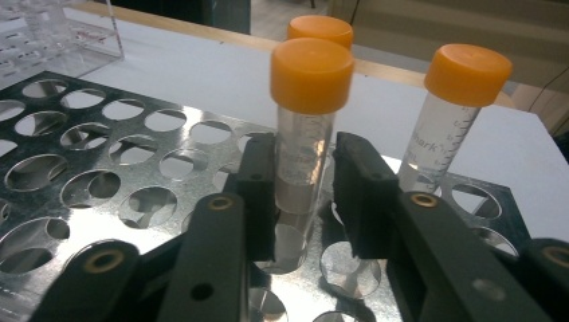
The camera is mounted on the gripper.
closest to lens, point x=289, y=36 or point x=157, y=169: Point x=289, y=36
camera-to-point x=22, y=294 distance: 7.7 centimetres
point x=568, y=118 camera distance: 125.6 centimetres
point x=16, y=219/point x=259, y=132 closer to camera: Point x=16, y=219
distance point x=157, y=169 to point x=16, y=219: 4.4 centimetres
